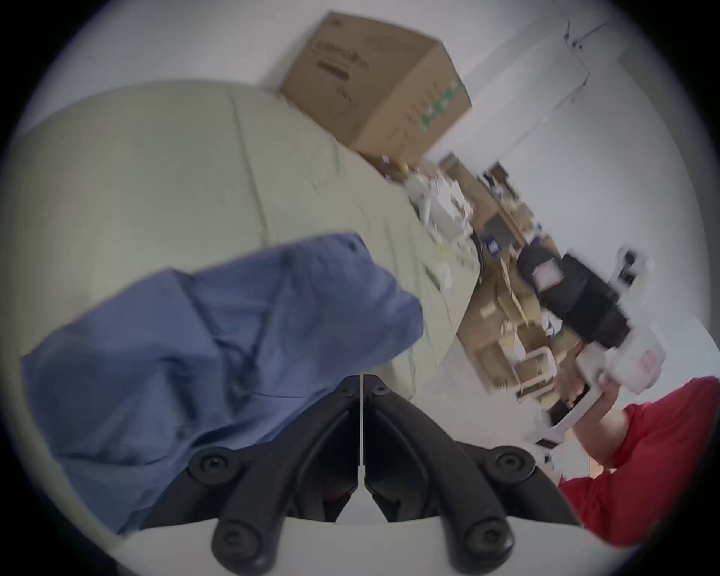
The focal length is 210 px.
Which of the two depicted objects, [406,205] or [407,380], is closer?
[407,380]

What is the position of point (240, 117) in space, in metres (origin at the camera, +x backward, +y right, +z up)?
(-0.375, -0.309, 0.445)

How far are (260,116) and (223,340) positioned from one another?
24.70 inches

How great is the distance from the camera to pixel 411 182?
69.8 centimetres

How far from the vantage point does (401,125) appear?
0.625m

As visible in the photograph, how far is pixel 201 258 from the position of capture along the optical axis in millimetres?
185

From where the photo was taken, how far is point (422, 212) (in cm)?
63.1

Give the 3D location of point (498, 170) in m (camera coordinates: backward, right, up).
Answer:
(-2.055, 1.738, 1.497)

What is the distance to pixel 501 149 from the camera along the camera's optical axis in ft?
6.249

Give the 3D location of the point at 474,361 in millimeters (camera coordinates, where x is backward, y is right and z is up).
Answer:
(-1273, 780, -497)

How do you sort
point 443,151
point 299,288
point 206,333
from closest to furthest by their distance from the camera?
1. point 206,333
2. point 299,288
3. point 443,151

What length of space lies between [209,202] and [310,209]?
0.163m

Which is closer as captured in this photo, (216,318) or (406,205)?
(216,318)

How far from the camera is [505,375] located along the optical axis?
118.1 cm

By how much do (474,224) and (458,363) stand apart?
3.466 feet

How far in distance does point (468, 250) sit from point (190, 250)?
0.847 meters

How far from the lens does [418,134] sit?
726 mm

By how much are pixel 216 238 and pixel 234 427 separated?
198 mm

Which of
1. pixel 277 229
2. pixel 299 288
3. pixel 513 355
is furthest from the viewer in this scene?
pixel 513 355

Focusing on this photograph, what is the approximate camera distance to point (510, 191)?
206.7 centimetres

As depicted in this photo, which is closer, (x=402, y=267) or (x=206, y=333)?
(x=206, y=333)

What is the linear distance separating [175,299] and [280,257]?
0.410ft

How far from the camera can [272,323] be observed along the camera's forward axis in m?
0.184
